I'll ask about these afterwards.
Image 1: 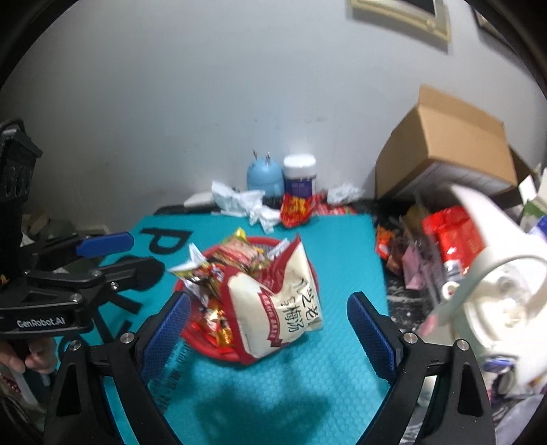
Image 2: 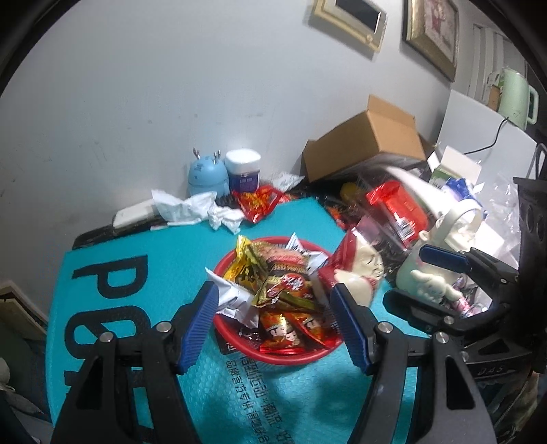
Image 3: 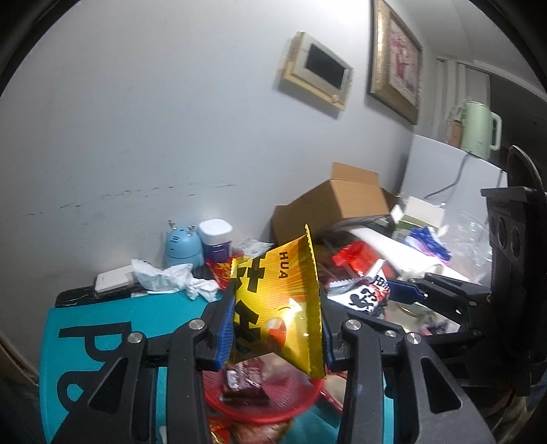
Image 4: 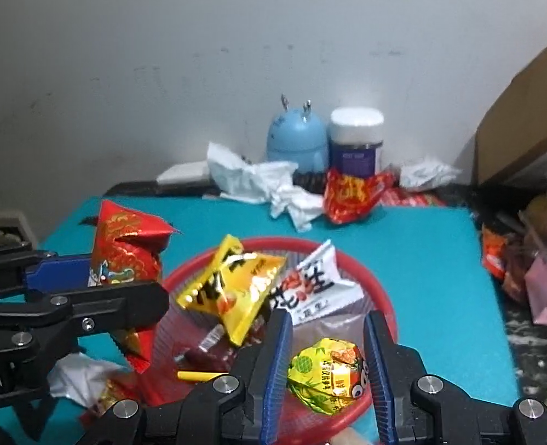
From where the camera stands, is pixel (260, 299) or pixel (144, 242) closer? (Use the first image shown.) Pixel (260, 299).
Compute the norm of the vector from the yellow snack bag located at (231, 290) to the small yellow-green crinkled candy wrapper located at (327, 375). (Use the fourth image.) ~146 mm.
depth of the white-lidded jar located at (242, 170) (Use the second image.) ~414 mm.
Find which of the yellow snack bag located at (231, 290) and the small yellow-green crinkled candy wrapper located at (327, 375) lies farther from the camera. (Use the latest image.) The yellow snack bag.
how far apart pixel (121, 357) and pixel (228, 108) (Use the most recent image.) ~366 mm.
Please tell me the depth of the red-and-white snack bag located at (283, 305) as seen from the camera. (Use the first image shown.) ~147 mm.
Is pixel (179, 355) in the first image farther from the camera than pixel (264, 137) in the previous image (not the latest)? No.
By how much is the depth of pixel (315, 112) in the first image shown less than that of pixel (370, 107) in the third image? 226 mm.
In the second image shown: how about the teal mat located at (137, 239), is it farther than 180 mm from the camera Yes.
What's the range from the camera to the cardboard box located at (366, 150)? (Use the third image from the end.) ~349 mm.
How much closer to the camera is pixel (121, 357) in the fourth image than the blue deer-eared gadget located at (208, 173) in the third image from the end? 108 mm.
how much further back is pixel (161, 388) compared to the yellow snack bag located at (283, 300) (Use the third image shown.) ~116 mm.
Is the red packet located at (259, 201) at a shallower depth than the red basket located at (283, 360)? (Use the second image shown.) No.
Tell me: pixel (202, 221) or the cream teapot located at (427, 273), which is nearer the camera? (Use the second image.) The cream teapot located at (427, 273).
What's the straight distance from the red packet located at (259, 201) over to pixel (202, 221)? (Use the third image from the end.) ~119 mm.
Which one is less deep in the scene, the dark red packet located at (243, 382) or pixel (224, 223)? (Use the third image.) The dark red packet located at (243, 382).
